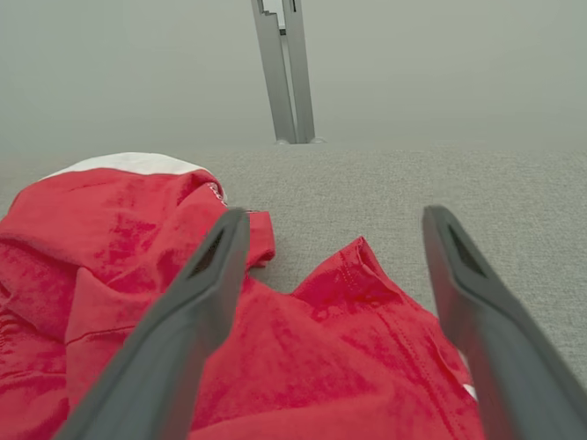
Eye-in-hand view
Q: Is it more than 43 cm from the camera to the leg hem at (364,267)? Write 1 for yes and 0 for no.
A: 0
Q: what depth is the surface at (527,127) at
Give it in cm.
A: 71.0
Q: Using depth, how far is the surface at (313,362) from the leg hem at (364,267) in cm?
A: 6.3
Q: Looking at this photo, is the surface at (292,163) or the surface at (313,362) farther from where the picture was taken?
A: surface at (292,163)
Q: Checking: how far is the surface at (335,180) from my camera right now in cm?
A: 39.7
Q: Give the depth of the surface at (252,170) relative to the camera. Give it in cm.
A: 43.8
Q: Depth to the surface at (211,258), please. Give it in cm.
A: 9.5
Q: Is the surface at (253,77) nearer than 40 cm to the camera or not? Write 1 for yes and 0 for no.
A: 0
